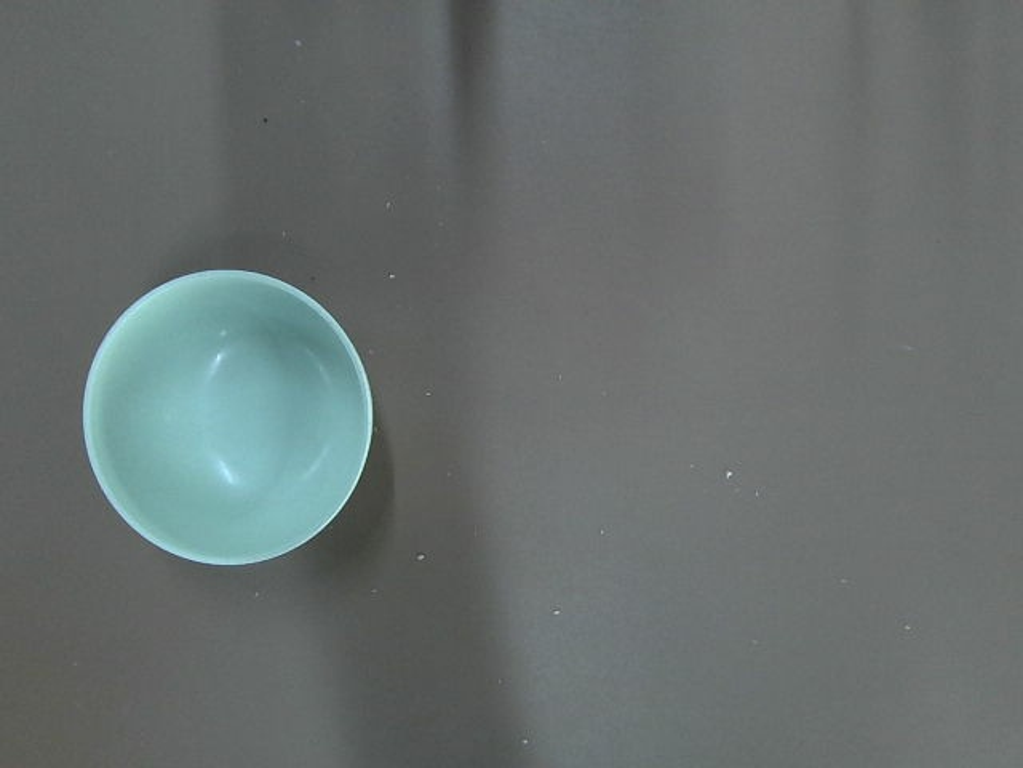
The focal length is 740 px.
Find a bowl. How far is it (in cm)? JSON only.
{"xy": [229, 404], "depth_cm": 38.7}
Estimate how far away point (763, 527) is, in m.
0.38
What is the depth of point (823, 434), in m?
0.38
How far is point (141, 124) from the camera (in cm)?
39.1
